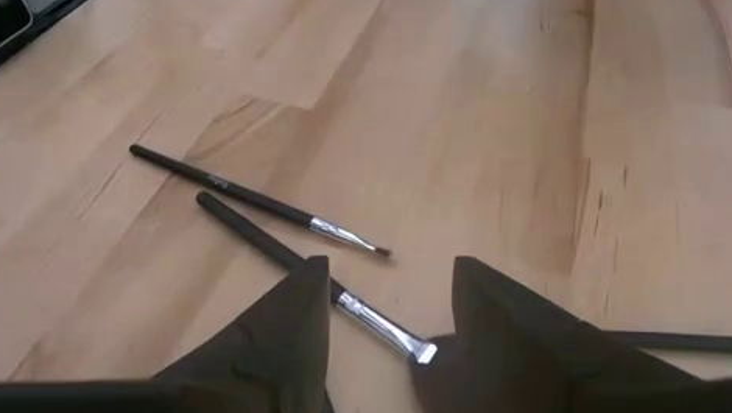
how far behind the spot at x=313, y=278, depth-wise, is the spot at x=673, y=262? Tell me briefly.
4.8 inches.
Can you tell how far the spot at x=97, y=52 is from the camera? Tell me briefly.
Close to 11.7 inches.
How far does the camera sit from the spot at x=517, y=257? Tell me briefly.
I'd say 8.3 inches.
